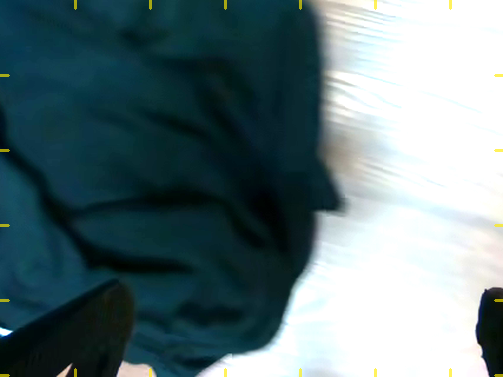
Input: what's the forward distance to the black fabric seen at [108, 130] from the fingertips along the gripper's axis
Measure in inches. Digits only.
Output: 6.6
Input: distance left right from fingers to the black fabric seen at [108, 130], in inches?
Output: left: 5.2
